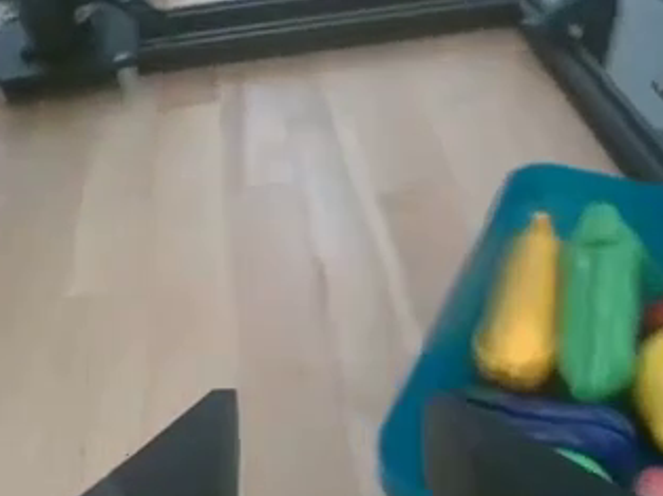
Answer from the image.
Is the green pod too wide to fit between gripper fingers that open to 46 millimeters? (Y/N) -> N
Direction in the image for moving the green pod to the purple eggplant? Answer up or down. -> down
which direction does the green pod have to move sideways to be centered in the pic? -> left
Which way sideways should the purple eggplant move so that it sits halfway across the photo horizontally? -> left
